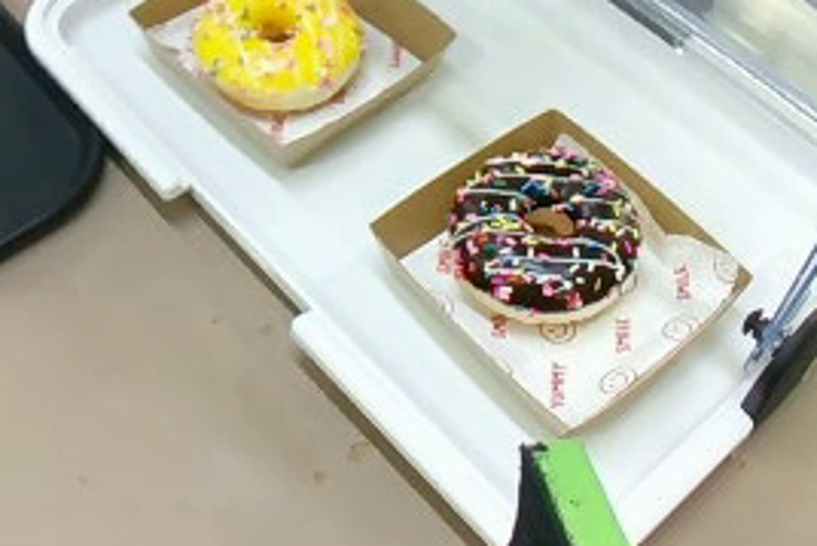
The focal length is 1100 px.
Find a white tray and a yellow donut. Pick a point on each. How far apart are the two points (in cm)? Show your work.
White tray: pixel (544, 44), depth ≈ 64.3 cm
Yellow donut: pixel (278, 41), depth ≈ 62.3 cm
Difference in the image plane ≈ 15.8 cm
Depth difference = 64.3 − 62.3 = 2.0 cm
Distance = √(difference in the image plane² + depth difference²) = √(15.8² + 2.0²) = 15.9 cm
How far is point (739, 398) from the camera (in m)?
0.454
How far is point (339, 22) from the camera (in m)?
0.609
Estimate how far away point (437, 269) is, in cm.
51.8
